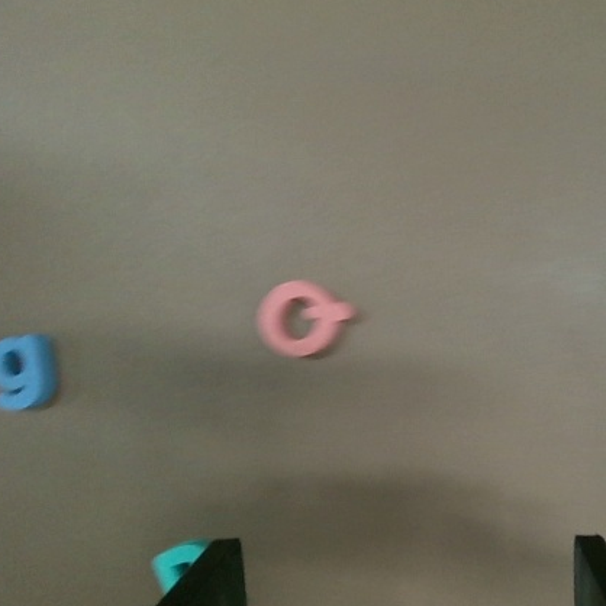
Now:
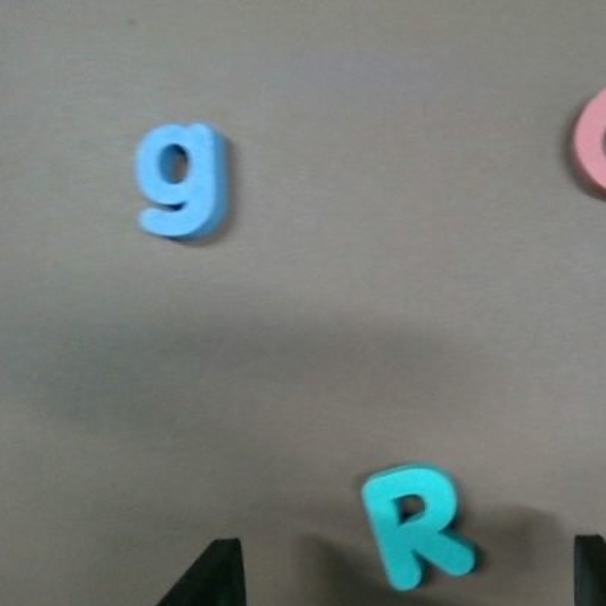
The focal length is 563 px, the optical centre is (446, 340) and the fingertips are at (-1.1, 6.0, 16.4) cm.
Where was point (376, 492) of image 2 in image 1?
[162, 561]
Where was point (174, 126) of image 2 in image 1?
[10, 339]
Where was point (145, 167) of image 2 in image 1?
out of view
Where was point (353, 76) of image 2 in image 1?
[120, 293]
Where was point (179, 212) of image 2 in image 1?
[20, 393]
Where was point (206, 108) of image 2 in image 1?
[27, 326]
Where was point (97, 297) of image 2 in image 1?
out of view
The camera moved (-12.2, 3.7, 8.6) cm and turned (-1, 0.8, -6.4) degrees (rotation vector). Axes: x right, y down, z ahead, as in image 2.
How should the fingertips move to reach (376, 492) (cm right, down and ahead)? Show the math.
Match in image 1: (162, 561)
Lens distortion: small
Corrected for the turn = (162, 561) rotated by (1, -0.8, 6.4) degrees = (131, 518)
Shift in x = 131 - 376 = -245 px
Pixels from centre = 131 - 446 = -315 px
Depth = (focal length * move right - pixels from centre * move ahead) / shift = (563 * (-12.2) - (-315) * 8.6) / (-245) = (-6868.6 - (-2709)) / (-245) = -4159.6 / (-245) = 17.0 cm
Right of the camera = (x - centre x) * depth / focal length = (376 - 446) * 17.0 / 563 = -2.1 cm
Down from the camera = (y - centre y) * depth / focal length = (492 - 340) * 17.0 / 563 = 4.6 cm
Offset = (right, down, depth) - fingertips = (-2.1, 4.6, 17.0) - (-1.1, 6.0, 16.4) = (-1.0, -1.4, 0.6) cm
Between the fingers? maybe
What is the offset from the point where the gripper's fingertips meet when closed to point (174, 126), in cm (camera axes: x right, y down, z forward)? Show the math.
Match in image 1: (10, 339)
Lens distortion: small
Corrected for the turn = (10, 339) rotated by (1, -0.8, 6.4) degrees = (0, 280)
Shift in x = 0 - 174 = -174 px
Pixels from centre = 0 - 446 = -446 px
Depth = (focal length * move right - pixels from centre * move ahead) / shift = (563 * (-12.2) - (-446) * 8.6) / (-174) = (-6868.6 - (-3835.6)) / (-174) = -3033 / (-174) = 17.4 cm
Right of the camera = (x - centre x) * depth / focal length = (174 - 446) * 17.4 / 563 = -8.4 cm
Down from the camera = (y - centre y) * depth / focal length = (126 - 340) * 17.4 / 563 = -6.6 cm
Offset = (right, down, depth) - fingertips = (-8.4, -6.6, 17.4) - (-1.1, 6.0, 16.4) = (-7.3, -12.6, 1.0) cm
Between the fingers? no
